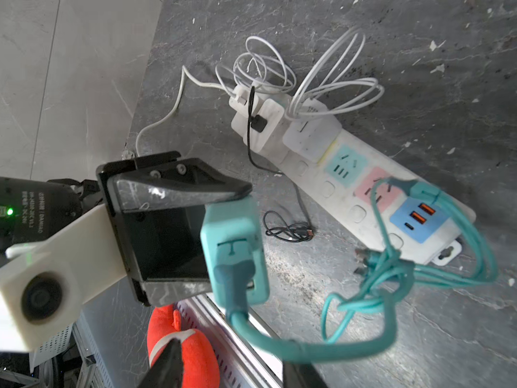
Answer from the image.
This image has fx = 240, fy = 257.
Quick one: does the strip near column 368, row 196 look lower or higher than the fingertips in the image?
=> higher
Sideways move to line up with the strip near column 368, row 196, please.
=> 146 mm right
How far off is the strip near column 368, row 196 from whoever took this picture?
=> 253 mm
